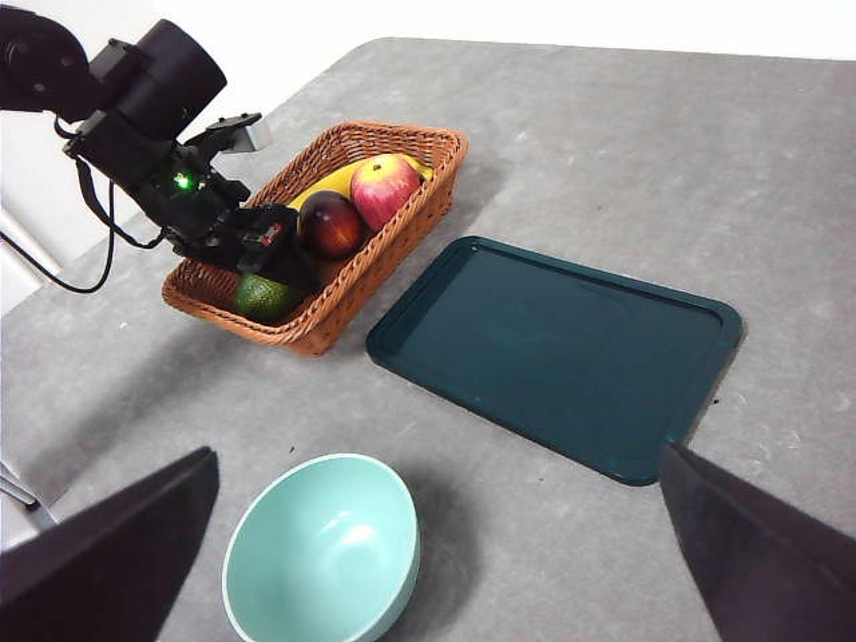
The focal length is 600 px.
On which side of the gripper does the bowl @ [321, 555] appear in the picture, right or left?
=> left
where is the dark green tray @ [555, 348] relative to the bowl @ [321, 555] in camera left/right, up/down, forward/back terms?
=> right 16.9 centimeters, up 13.4 centimeters and forward 7.0 centimeters
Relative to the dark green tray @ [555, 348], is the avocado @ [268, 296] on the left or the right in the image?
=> left
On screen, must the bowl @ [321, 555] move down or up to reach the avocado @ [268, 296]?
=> up
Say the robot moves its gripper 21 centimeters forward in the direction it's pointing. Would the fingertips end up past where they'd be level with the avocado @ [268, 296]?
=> nope
